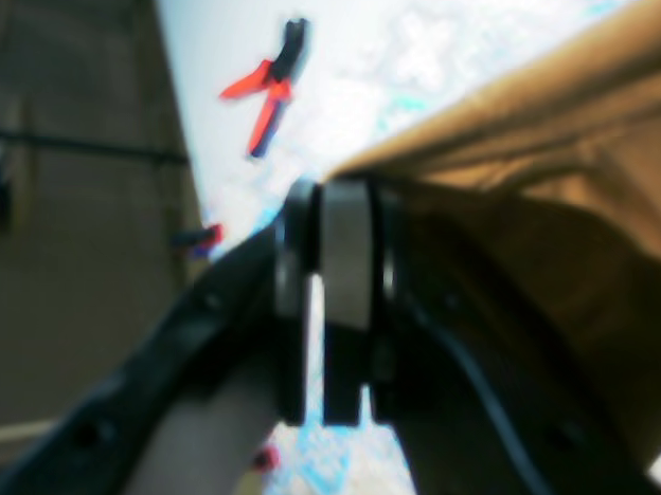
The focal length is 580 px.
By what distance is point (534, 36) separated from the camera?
48.1 cm

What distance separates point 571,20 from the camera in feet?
1.495

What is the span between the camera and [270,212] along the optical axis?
2.585 ft

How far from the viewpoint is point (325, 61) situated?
2.313 feet

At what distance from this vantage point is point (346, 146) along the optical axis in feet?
2.190

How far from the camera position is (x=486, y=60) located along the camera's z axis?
520 millimetres

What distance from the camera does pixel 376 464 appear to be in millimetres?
599

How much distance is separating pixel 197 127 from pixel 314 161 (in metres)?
0.351

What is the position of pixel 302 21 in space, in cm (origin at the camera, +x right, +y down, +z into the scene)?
(-3.6, -29.1, 74.5)

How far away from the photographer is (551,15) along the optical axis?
47.3 centimetres

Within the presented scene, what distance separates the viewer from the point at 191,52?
1013 mm

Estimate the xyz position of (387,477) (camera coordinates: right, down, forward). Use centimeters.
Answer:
(5.8, 23.5, 58.4)

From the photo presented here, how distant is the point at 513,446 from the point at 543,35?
48.3 cm

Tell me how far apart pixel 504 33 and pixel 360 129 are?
0.194m

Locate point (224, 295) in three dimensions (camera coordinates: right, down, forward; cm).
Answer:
(-1.6, 0.7, 8.6)
